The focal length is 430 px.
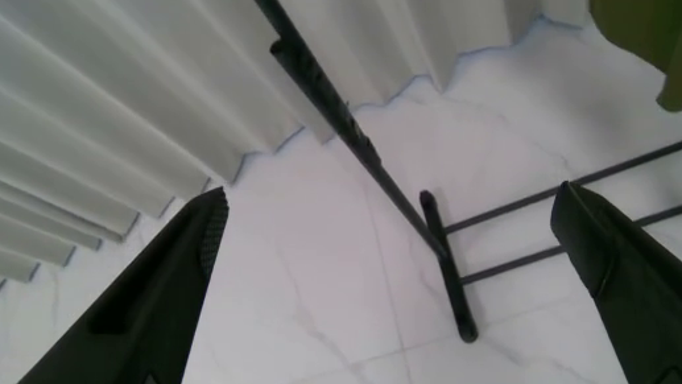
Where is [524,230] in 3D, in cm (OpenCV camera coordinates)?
(44.0, 9.2, 100.3)

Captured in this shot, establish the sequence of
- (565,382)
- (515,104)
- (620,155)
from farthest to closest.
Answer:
1. (515,104)
2. (620,155)
3. (565,382)

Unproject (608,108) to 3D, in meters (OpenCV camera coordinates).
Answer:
(0.668, -0.207, 1.044)

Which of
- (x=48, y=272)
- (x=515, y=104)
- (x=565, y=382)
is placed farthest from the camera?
(x=48, y=272)

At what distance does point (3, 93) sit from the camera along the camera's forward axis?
111.9 centimetres

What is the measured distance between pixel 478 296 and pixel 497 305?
4.9 cm

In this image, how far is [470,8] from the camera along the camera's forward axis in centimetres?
117.4

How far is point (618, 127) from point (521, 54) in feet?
1.176

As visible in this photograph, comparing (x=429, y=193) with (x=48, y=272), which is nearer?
(x=429, y=193)

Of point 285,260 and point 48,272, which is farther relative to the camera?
point 48,272

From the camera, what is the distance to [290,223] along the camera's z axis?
1337 millimetres

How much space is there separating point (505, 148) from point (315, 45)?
59.1 centimetres

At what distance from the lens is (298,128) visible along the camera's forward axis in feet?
4.724

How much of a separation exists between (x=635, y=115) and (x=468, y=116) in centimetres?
40.5

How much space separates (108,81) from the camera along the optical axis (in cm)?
112.2

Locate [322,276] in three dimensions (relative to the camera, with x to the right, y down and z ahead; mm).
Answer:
(-50, 239, 1203)

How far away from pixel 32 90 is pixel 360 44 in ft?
2.790

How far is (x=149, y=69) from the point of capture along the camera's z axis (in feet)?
3.831

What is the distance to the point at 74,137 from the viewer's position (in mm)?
1268

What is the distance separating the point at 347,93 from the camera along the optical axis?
4.476 feet

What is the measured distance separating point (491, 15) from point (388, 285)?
0.787 meters

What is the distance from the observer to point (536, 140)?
3.590 ft

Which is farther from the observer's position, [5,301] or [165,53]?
[5,301]
